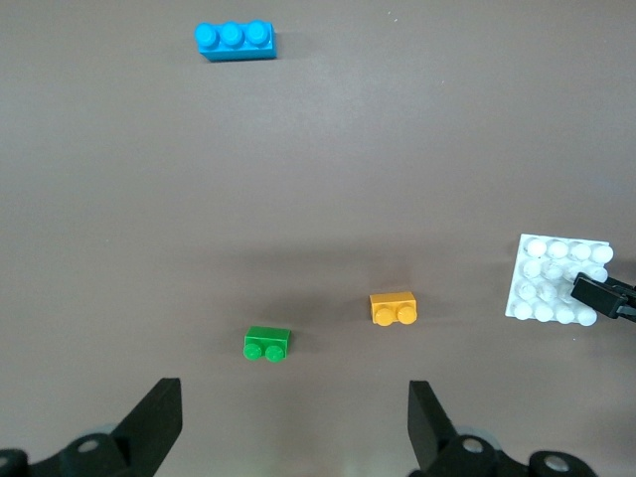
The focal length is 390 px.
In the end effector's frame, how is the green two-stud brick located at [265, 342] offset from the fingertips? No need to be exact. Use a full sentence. In the end effector's own frame, reaching the green two-stud brick located at [265, 342] takes a move of 70mm left, 116mm down and 385mm forward.
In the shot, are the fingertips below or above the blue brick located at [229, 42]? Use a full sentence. The fingertips appear below the blue brick located at [229, 42] in the shot.
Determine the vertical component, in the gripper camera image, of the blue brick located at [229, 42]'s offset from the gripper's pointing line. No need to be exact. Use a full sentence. In the gripper frame, the vertical correction needed to align with the blue brick located at [229, 42] is 281mm up.
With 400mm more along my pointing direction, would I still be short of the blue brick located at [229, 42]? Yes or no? no
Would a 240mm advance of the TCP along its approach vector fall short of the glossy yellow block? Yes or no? yes
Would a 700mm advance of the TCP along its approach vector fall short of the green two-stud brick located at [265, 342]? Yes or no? no
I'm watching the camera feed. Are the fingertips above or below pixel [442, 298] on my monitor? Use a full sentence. In the image, the fingertips are below pixel [442, 298].
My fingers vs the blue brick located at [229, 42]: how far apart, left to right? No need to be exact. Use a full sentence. The left/right gap between the gripper fingers and the blue brick located at [229, 42] measures 103mm left.
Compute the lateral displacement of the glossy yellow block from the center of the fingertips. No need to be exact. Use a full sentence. The left-right offset of the glossy yellow block with respect to the end effector is 107mm right.
